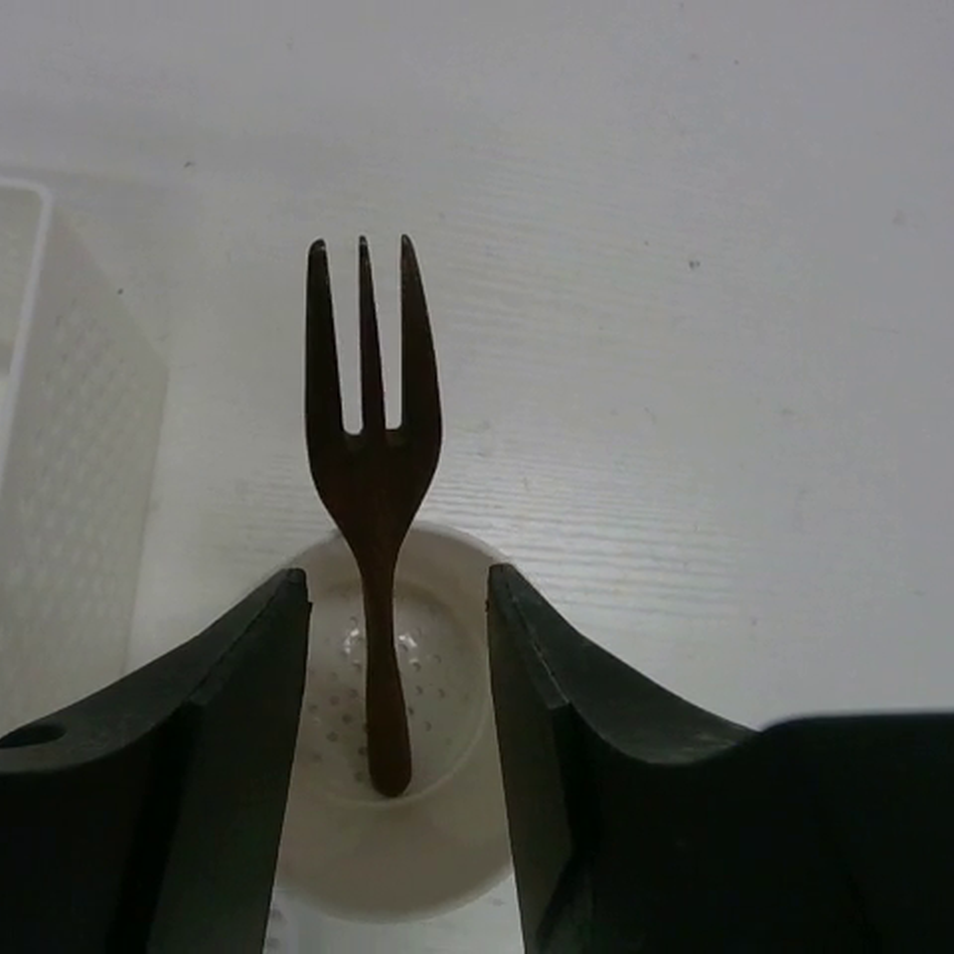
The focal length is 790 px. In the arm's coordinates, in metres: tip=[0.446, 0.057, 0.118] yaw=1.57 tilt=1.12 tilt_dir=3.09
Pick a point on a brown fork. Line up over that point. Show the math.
Brown fork: pixel (374, 472)
Where the gripper would land: (397, 583)
Error right in the picture ≈ -0.005 m
Error up in the picture ≈ 0.018 m
Picture right, in the arm's axes = (cos(yaw), sin(yaw)) = (cos(1.57), sin(1.57)) = (0.001, 1.000)
Picture up, in the arm's axes = (-sin(yaw), cos(yaw)) = (-1.000, 0.001)
Move = error right × picture right + error up × picture up = -0.005 × (0.001, 1.000) + 0.018 × (-1.000, 0.001) = (-0.018, -0.005) m
Goal = tip + move = (0.446, 0.057) + (-0.018, -0.005) = (0.428, 0.052) m
Distance to move = √((-0.018)² + (-0.005)²) = 0.019 m
Lined up before the move (within 0.02 m)? 0.019 < 0.02, so yes
